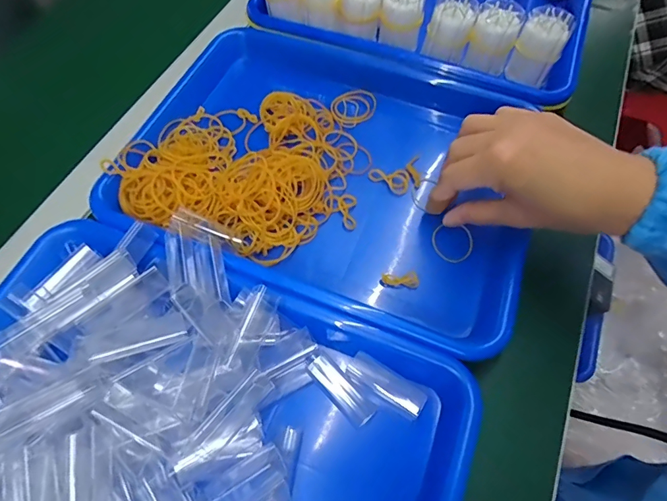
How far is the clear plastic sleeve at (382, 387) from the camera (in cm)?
29.0
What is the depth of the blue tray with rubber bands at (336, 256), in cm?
37.0
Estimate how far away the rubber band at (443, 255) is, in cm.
34.4
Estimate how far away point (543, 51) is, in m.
0.37
